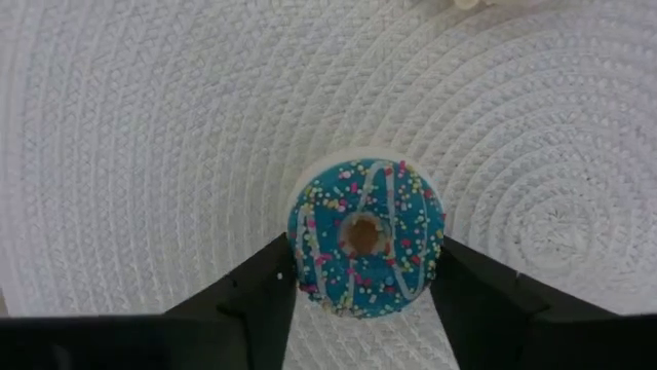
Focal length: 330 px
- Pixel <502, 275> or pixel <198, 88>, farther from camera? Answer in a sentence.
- Pixel <198, 88> is the more distant one.
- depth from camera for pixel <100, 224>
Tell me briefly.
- 108 millimetres from the camera.
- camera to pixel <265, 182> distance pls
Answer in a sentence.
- The depth is 106 millimetres.
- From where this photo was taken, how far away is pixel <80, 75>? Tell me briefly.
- Depth: 101 millimetres.
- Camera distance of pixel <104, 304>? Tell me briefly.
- Maybe 112 millimetres.
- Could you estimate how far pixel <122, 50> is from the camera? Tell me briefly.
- Maybe 100 millimetres.
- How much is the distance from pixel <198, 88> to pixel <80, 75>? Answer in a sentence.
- They're about 36 millimetres apart.
